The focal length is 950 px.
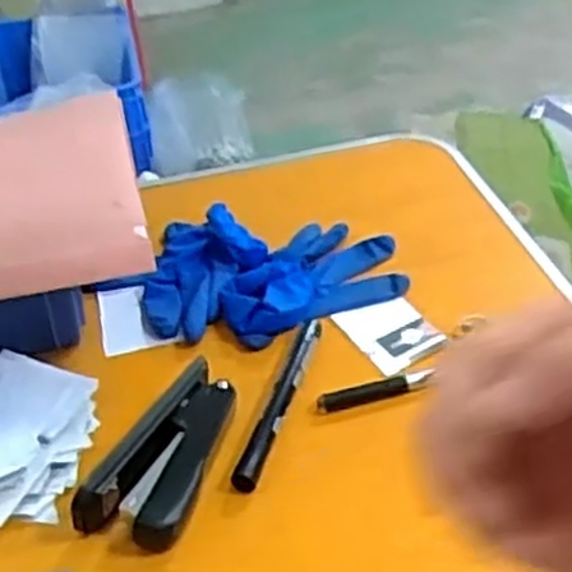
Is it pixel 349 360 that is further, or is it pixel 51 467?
pixel 349 360

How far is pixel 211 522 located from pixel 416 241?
29.1 centimetres

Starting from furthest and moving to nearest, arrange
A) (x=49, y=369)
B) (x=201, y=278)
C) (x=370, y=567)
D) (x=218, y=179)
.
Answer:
(x=218, y=179), (x=201, y=278), (x=49, y=369), (x=370, y=567)

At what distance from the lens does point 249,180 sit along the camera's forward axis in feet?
2.648

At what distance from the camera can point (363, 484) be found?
22.53 inches

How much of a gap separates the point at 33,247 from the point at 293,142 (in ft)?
5.381

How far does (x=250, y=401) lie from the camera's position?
0.623 m

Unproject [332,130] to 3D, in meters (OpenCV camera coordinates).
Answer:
(0.114, -0.381, 2.326)

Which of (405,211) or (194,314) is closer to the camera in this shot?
(194,314)

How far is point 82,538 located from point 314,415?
0.532 feet

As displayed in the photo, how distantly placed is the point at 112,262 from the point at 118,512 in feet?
0.513

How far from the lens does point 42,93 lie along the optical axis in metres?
1.881

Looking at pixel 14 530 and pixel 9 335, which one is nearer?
pixel 14 530

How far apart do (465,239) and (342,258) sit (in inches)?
3.75

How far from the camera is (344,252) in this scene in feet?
2.416

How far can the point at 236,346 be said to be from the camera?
0.665 metres

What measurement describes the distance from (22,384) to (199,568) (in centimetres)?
17.3

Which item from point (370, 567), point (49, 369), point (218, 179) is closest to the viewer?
point (370, 567)

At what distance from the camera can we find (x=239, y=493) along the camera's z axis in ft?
1.857

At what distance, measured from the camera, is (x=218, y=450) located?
0.585m

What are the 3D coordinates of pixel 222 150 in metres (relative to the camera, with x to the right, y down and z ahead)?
(-0.146, -0.313, 2.183)

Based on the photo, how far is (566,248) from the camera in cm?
99.9

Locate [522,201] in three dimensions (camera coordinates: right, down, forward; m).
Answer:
(0.252, -0.090, 1.011)
